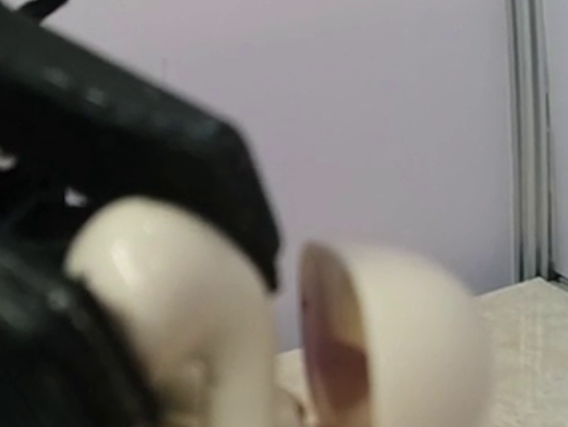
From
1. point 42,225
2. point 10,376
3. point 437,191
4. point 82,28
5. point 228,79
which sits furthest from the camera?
point 437,191

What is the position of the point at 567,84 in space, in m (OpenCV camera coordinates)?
(0.311, -0.139, 0.874)

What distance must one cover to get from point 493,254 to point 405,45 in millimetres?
283

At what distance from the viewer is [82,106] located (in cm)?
7.1

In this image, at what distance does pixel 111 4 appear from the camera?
0.721 meters

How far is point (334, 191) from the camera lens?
86.3cm

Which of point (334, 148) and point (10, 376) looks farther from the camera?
point (334, 148)

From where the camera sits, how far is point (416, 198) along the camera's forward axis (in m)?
0.906

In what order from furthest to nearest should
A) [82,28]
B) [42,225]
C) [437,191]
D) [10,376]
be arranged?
[437,191] > [82,28] > [42,225] > [10,376]

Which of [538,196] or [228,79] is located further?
[538,196]

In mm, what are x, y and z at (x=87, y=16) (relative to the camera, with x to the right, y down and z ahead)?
(-178, -179, 716)

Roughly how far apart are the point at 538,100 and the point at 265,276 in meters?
0.900

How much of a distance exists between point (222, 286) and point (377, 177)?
823mm

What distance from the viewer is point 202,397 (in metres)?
0.068

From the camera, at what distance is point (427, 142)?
0.893m

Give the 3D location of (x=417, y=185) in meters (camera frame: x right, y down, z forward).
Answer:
(0.148, -0.031, 0.902)

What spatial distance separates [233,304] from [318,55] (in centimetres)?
76.8

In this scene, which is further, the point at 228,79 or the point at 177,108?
the point at 228,79

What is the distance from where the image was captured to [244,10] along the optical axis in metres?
0.772

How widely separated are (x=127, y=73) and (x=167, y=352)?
26mm

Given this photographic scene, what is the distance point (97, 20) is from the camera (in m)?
0.720

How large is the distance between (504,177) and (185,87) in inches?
15.87

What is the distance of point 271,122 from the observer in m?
0.815
